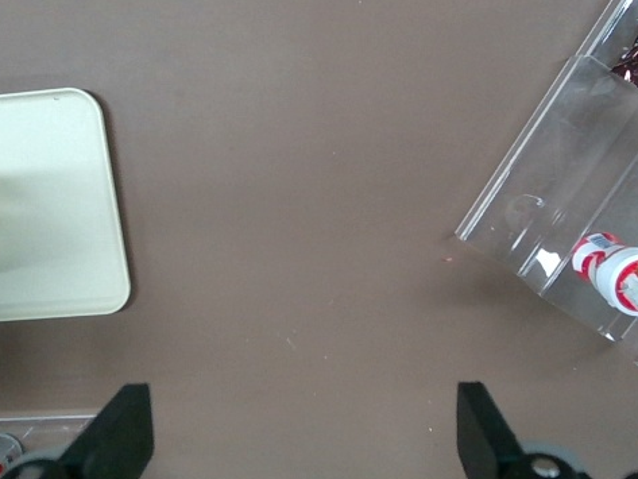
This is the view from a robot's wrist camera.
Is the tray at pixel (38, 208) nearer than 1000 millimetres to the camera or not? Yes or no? yes
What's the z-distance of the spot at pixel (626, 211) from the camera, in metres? around 0.556 metres
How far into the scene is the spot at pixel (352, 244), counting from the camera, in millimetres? around 603 millimetres
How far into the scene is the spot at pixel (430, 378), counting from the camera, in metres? around 0.632 metres
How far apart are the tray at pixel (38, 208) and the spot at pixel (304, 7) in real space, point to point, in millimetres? around 379 millimetres
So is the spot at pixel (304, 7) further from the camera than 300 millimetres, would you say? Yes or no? yes
